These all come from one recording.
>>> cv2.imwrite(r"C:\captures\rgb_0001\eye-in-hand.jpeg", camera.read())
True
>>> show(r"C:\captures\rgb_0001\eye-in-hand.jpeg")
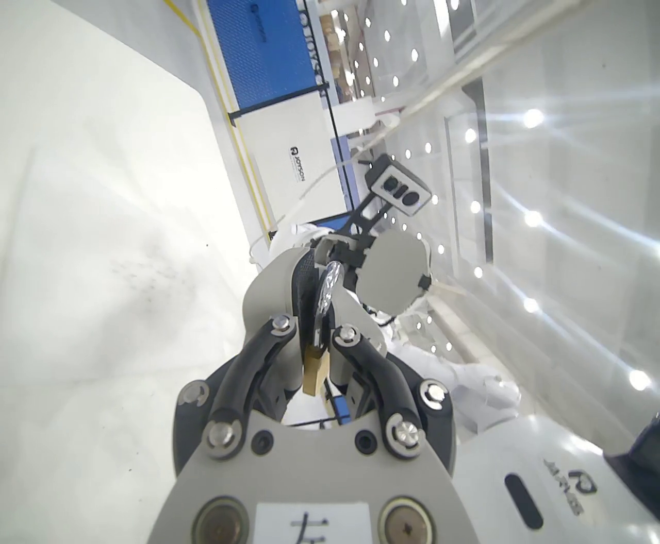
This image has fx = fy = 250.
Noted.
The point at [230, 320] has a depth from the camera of 0.5 m.
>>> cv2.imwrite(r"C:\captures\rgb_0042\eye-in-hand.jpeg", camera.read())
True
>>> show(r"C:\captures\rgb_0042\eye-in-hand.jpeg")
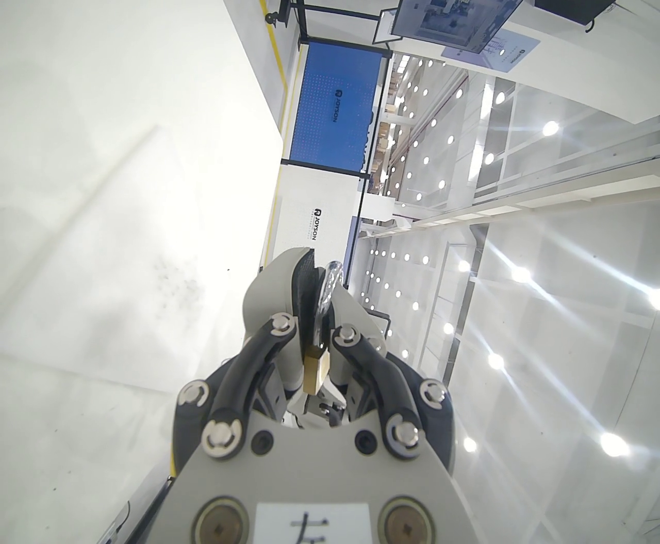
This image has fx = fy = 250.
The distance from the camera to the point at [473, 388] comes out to 5.1 m.
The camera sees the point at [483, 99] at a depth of 4.8 m.
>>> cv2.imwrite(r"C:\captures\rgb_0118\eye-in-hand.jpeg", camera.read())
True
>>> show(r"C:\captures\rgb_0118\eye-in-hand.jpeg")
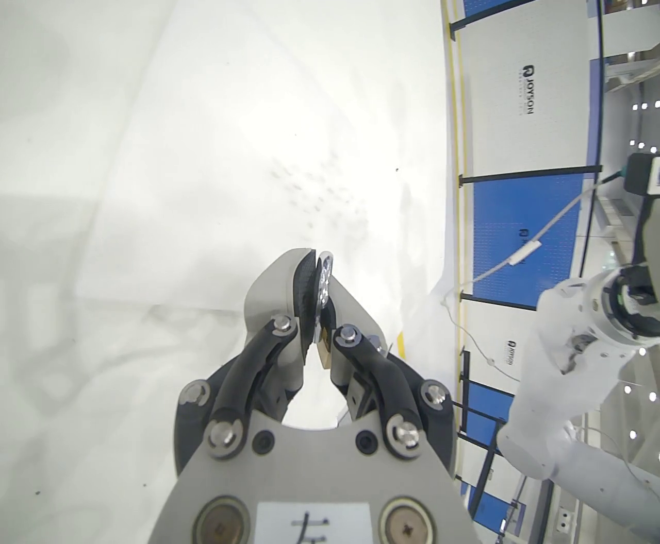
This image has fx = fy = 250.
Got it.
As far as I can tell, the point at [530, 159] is 2.1 m from the camera.
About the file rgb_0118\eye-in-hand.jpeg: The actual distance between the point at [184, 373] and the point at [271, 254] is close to 0.1 m.
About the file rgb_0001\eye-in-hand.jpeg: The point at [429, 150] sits 6.2 m from the camera.
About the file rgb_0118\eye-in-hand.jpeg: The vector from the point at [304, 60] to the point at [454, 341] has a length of 3.9 m.
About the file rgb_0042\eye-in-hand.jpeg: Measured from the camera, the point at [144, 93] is 0.2 m away.
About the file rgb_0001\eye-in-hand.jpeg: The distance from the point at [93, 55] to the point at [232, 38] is 3.1 m.
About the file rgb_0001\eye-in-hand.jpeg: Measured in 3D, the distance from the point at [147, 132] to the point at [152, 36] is 2.0 m.
